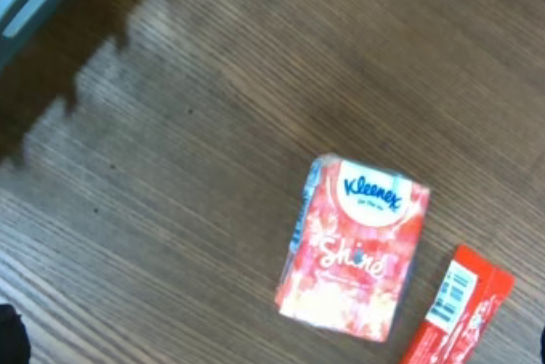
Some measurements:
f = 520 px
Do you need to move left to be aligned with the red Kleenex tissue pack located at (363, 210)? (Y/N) N
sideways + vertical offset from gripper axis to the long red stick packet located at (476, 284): 99 mm right and 110 mm down
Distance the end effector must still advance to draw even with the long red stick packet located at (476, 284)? 142 mm
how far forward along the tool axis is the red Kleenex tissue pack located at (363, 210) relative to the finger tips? 129 mm
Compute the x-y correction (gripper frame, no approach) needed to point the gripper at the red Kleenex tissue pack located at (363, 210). 34 mm right and 56 mm down
